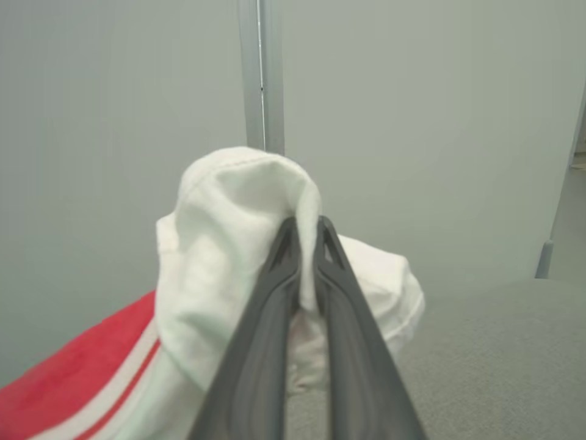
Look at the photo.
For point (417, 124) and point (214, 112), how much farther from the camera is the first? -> I'd say 11 centimeters.
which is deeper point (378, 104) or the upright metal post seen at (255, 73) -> The more distant is point (378, 104).
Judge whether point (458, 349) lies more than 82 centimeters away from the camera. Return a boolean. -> False
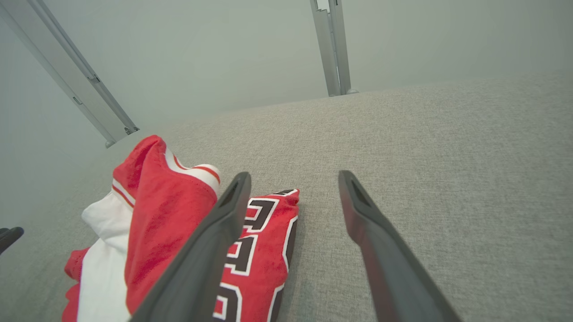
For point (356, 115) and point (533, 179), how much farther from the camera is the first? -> I'd say 14 centimeters.
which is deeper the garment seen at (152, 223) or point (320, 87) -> The more distant is point (320, 87).
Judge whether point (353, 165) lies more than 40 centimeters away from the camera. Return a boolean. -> False
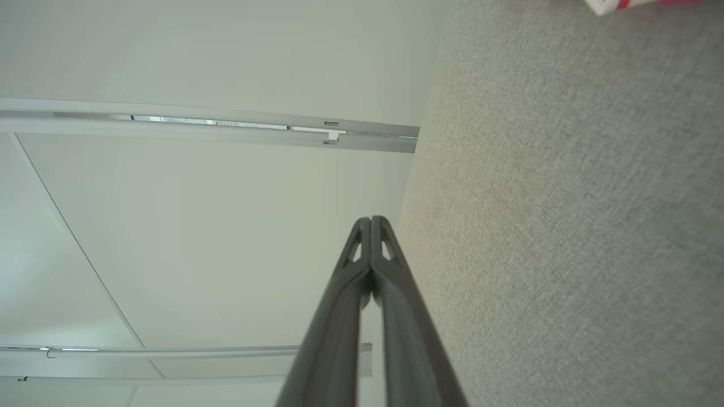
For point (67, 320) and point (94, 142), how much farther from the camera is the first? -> I'd say 28 centimeters.
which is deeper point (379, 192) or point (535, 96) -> The more distant is point (379, 192).
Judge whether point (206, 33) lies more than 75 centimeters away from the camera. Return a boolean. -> False
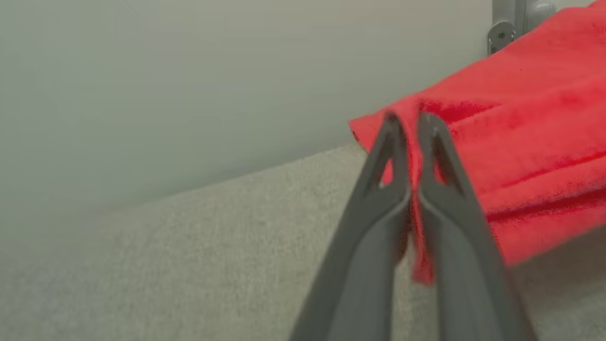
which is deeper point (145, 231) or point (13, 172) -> The more distant is point (13, 172).
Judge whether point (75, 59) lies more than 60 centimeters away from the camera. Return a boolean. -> False
